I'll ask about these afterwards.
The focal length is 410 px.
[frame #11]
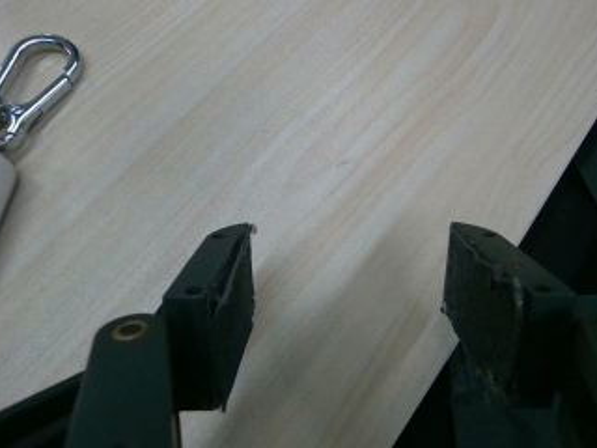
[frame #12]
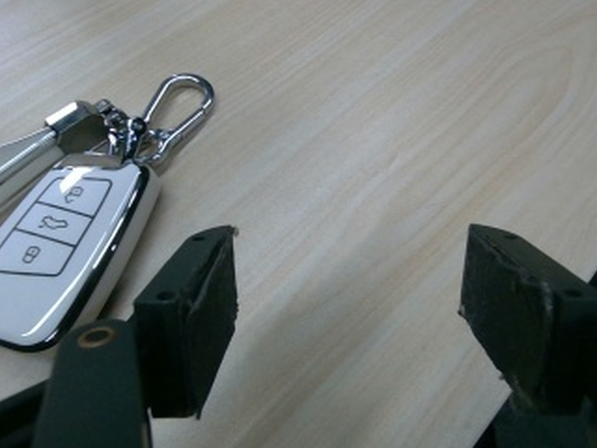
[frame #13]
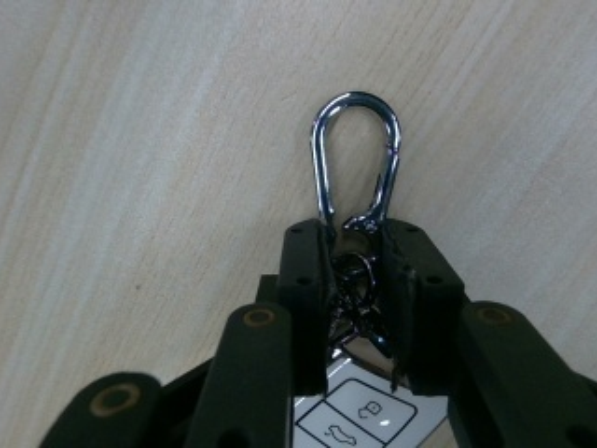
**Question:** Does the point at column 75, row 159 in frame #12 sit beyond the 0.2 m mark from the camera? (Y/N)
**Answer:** N

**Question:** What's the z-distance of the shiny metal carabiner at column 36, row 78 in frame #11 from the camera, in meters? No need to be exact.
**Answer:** 0.14 m, roughly.

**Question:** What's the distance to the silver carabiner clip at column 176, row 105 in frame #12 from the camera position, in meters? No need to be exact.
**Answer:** The silver carabiner clip at column 176, row 105 in frame #12 sits about 0.17 m away.

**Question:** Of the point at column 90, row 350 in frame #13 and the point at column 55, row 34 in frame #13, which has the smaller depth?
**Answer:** The point at column 55, row 34 in frame #13 is closest.

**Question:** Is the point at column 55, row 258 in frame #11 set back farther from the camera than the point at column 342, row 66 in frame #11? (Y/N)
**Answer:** N

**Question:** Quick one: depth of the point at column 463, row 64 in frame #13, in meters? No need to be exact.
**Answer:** Close to 0.10 m.

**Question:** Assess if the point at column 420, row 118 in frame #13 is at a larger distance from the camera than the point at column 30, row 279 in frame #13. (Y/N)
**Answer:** N

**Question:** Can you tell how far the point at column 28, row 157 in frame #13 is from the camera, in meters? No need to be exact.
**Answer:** 0.11 m from the camera.

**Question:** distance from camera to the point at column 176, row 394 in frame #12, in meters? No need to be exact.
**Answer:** I'd say 0.07 m.

